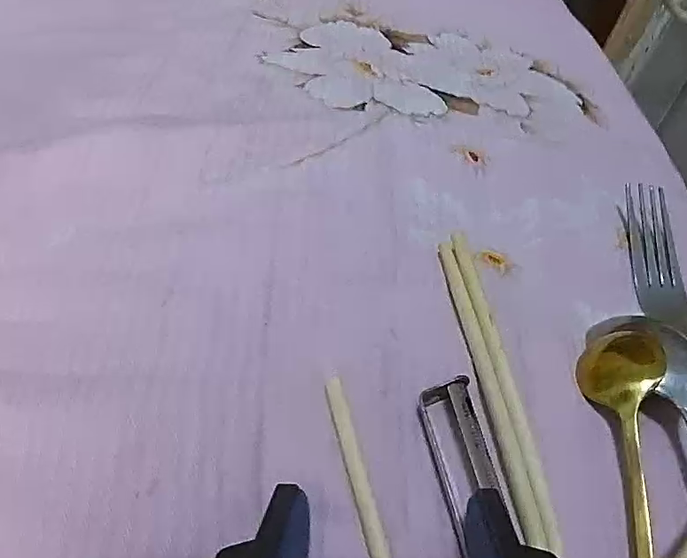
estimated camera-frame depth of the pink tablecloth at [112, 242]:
161 millimetres
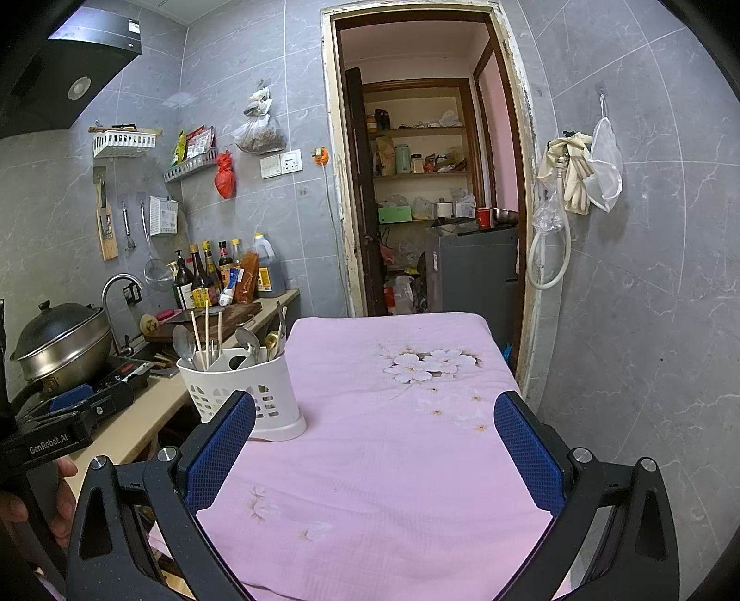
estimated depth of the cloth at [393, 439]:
358 millimetres
